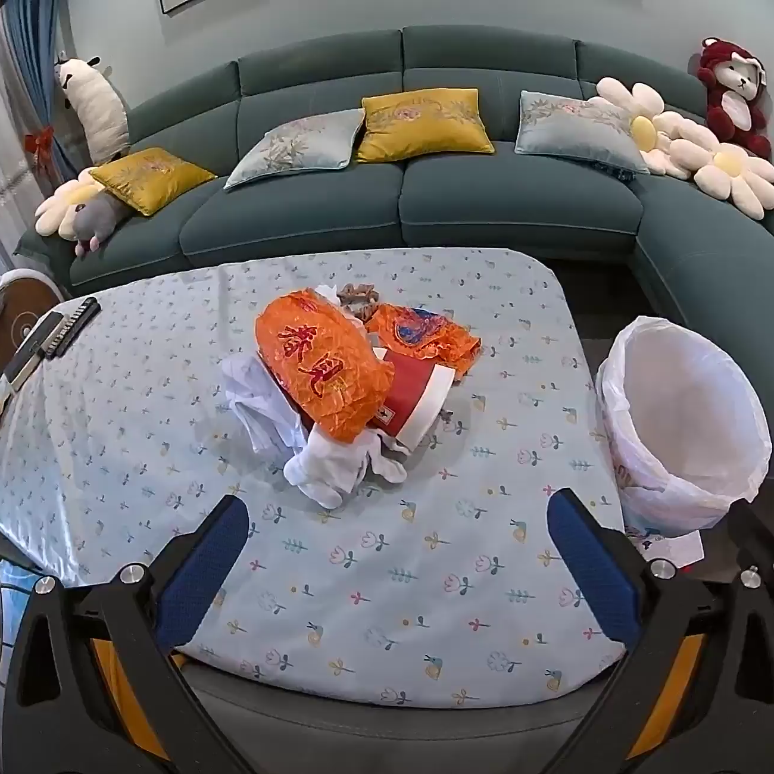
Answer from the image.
### I'm curious how wide the orange plastic bag at (322, 361) is. (in cm) Reply in plain English.
In reality, the orange plastic bag at (322, 361) is 8.0 cm wide.

### I'd like the distance from the camera to the orange plastic bag at (322, 361). (in cm) Reply in plain English.
The depth of the orange plastic bag at (322, 361) is 30.0 cm.

